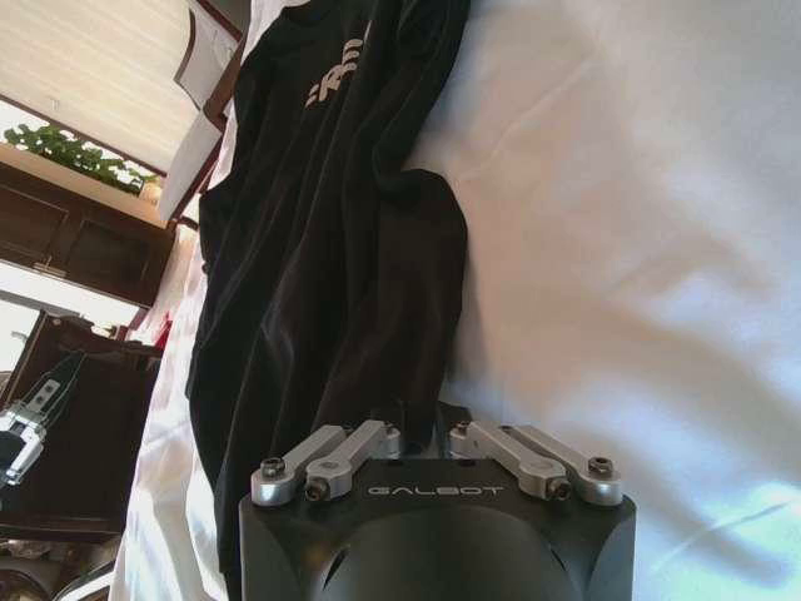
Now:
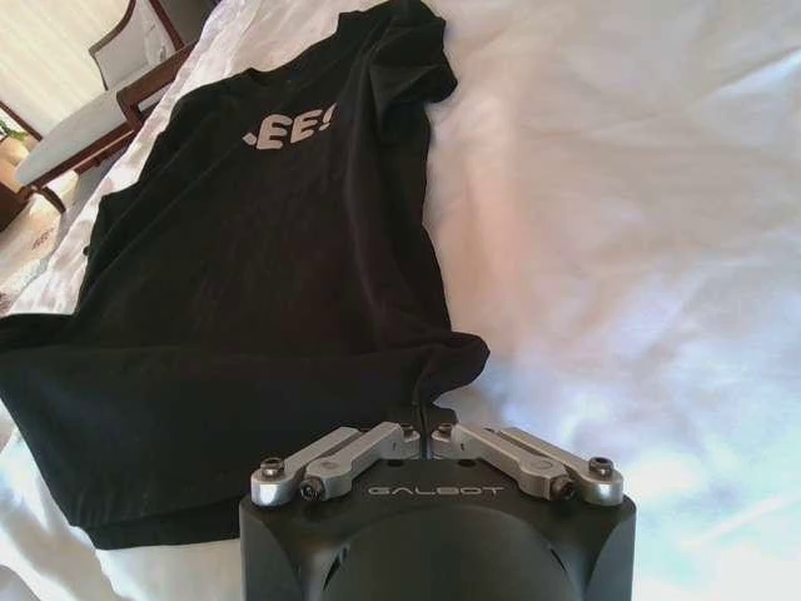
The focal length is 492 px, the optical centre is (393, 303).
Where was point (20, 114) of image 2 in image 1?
[145, 160]
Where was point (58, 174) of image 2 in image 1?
[188, 201]
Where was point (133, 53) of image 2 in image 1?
[207, 65]
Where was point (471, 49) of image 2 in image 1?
out of view
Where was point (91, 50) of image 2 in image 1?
[176, 79]
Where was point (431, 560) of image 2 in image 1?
on the gripper
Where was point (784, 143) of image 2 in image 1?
out of view
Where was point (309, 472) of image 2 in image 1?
on the gripper
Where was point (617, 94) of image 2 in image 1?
out of view
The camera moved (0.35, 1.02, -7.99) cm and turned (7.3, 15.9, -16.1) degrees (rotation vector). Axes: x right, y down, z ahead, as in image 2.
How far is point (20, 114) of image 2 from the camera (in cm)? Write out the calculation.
In image 1: (145, 160)
Lens distortion: small
With the camera's turn undone = (145, 160) rotated by (-7.3, -15.9, 16.1) degrees = (11, 113)
Parallax in x = 11 - 20 = -9 px, too small to triangulate
Depth ~ 378.4 cm
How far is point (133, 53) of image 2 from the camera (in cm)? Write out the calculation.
In image 1: (207, 65)
Lens distortion: small
With the camera's turn undone = (207, 65) rotated by (-7.3, -15.9, 16.1) degrees = (124, 48)
Parallax in x = 124 - 133 = -9 px, too small to triangulate
Depth ~ 331.4 cm
